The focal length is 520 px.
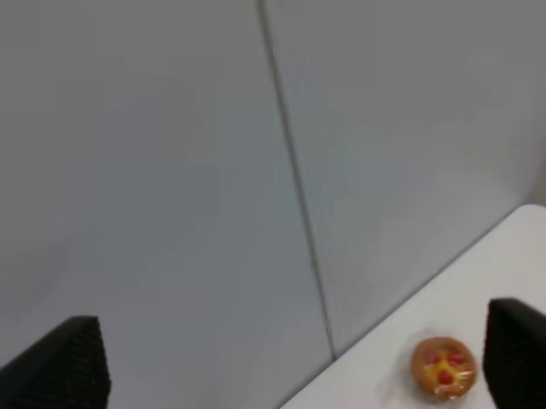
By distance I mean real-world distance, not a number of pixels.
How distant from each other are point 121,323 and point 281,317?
0.196 meters

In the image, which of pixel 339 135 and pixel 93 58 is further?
pixel 339 135

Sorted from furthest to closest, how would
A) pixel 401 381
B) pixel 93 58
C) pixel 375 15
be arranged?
1. pixel 401 381
2. pixel 375 15
3. pixel 93 58

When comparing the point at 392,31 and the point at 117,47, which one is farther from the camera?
the point at 392,31

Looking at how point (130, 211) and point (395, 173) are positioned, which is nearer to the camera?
point (130, 211)

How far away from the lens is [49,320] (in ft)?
1.181

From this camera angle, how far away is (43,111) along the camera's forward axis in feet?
0.956

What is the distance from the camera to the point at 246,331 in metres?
0.528

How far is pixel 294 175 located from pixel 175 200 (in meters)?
0.119

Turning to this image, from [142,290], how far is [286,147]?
0.532 feet

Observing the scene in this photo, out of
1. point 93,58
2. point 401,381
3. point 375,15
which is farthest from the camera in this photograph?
point 401,381

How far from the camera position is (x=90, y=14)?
0.278 m

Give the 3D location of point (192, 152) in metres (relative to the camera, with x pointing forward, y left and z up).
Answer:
(0.371, 0.057, 0.035)

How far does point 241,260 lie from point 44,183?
0.198m

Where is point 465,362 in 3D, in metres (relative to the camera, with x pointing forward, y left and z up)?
(0.582, -0.215, -0.180)

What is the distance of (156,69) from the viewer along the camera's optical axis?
31.6 centimetres

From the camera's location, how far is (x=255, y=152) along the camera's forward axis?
0.410 metres

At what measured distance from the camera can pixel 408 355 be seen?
24.57 inches

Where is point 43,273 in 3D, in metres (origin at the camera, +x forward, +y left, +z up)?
(0.345, 0.151, -0.048)

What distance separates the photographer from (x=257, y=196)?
1.436 feet

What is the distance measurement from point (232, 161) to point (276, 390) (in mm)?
330

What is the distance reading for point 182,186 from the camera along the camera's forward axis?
38.2 centimetres

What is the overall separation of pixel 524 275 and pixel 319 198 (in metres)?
0.356
